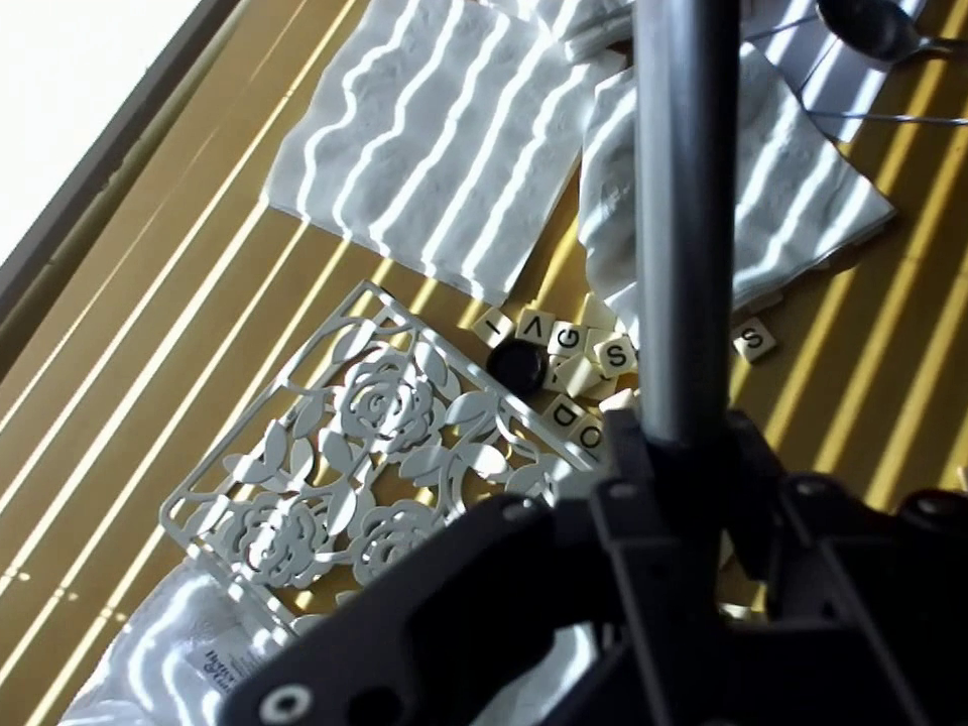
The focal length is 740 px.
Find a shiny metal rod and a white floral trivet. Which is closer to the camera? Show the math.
Shiny metal rod: pixel (687, 28), depth ≈ 11.7 cm
White floral trivet: pixel (382, 421), depth ≈ 35.9 cm
Compare the depths: 11.7 < 35.9
Closer: shiny metal rod
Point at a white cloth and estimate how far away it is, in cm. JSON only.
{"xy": [432, 147], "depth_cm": 44.0}
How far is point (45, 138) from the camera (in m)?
0.471
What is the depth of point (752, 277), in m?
0.391
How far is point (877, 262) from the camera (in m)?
0.399
